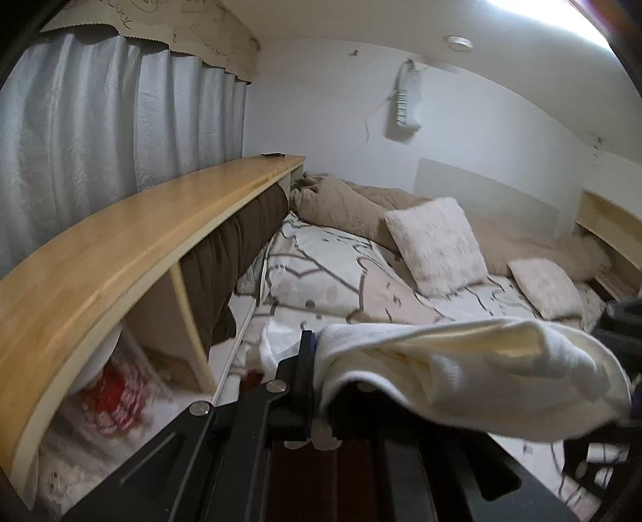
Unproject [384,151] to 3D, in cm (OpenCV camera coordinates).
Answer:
(31.3, -58.3, 103.0)

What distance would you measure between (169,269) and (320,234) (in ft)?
2.037

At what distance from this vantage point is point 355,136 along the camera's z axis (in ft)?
3.297

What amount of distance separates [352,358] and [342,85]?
3.939 ft

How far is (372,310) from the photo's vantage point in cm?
60.1

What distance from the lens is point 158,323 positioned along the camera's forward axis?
27.1cm

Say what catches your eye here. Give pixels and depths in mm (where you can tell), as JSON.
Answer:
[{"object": "bed", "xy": [329, 281], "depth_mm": 614}, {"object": "long wooden shelf", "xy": [120, 249]}]

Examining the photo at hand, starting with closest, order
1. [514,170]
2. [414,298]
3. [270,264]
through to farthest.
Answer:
[270,264]
[414,298]
[514,170]

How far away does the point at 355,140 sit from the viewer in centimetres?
101.5

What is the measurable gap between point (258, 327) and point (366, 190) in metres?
0.775

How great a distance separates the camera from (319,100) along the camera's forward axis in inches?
36.35

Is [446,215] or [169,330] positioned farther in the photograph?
[446,215]

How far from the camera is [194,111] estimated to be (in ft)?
1.868

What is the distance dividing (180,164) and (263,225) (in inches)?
12.74

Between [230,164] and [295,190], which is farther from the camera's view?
[295,190]

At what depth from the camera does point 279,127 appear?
1.003 meters

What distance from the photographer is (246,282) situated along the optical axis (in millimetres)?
589

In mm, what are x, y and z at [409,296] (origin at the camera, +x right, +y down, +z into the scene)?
(265, 61, 684)
